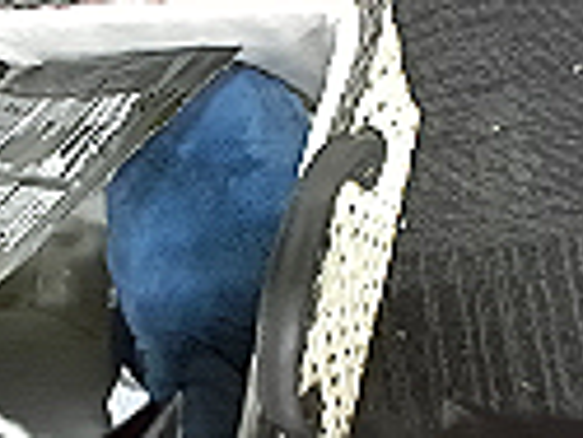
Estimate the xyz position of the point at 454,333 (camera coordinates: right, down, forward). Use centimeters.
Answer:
(11.3, 8.0, 30.1)

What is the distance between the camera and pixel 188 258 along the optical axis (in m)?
0.241

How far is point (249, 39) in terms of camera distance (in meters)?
0.226

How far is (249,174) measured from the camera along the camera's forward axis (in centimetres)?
24.3

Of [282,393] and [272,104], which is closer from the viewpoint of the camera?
[282,393]

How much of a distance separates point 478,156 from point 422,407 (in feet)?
0.606

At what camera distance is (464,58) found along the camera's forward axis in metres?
0.323

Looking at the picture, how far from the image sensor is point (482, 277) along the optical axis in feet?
0.985

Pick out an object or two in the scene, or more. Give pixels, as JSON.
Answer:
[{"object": "basket", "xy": [361, 267]}]

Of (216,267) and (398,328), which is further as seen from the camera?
(398,328)

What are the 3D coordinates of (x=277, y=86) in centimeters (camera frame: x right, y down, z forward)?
(-1.0, -8.8, 27.1)

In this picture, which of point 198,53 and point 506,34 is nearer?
point 198,53

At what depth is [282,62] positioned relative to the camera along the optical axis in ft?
0.827

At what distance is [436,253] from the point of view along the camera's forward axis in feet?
1.025

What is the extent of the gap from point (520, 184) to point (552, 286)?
0.071 metres

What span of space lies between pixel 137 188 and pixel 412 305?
0.213m

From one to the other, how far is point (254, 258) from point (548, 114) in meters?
0.226

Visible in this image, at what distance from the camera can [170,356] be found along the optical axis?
241 millimetres
